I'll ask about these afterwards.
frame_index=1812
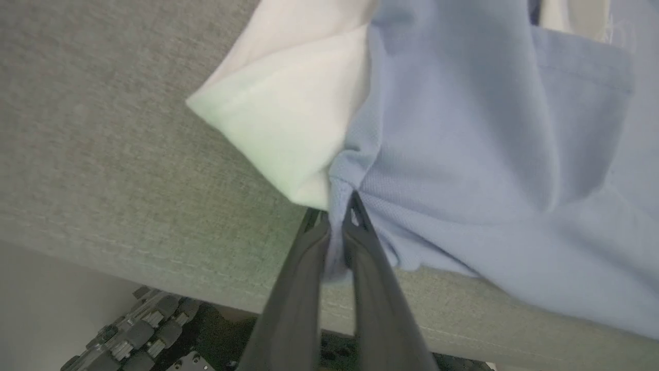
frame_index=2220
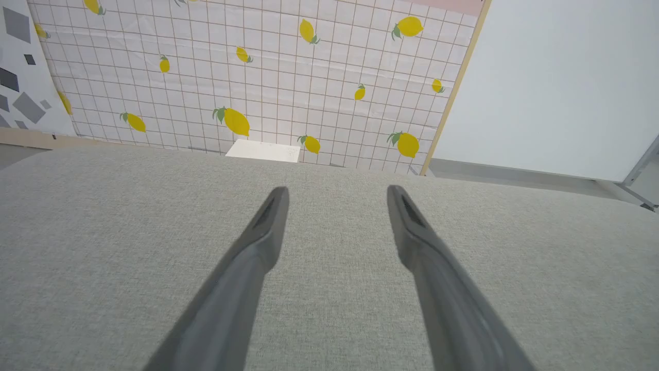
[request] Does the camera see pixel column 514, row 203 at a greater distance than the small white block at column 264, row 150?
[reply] no
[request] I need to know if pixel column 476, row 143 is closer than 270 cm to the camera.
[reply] yes
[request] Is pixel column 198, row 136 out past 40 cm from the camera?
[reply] yes
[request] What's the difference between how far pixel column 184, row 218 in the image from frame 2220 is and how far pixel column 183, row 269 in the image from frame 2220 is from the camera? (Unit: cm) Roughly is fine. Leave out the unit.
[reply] 5
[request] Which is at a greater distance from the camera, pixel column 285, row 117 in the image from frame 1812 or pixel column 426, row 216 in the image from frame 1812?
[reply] pixel column 426, row 216 in the image from frame 1812
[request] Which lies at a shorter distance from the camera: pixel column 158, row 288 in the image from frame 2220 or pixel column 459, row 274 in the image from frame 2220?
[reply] pixel column 459, row 274 in the image from frame 2220
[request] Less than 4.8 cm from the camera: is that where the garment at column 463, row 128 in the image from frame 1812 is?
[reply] no
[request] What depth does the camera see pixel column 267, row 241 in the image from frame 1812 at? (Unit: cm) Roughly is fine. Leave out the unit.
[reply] 11
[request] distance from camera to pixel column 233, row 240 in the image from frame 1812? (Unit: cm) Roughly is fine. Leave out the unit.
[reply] 11
